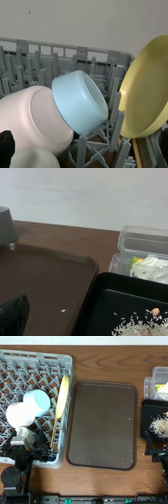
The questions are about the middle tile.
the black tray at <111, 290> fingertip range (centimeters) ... 24.4
